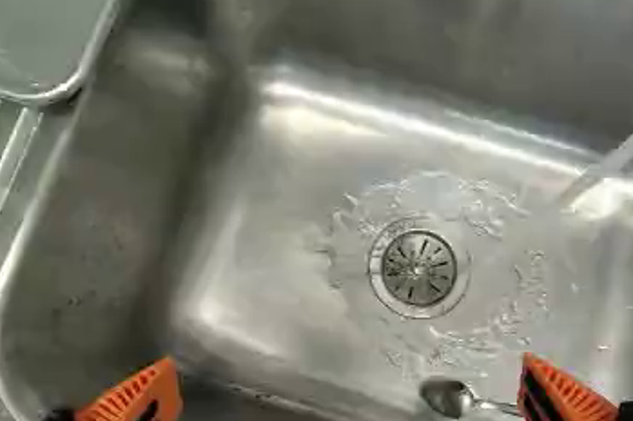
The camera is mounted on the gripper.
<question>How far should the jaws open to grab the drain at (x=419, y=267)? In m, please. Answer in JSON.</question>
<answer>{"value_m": 0.108}</answer>
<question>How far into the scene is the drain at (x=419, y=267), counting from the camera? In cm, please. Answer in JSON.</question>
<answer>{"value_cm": 48.7}</answer>
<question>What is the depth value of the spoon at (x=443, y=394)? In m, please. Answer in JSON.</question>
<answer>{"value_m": 0.463}</answer>
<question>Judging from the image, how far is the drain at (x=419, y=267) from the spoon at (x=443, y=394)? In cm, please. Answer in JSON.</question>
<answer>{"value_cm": 14.0}</answer>
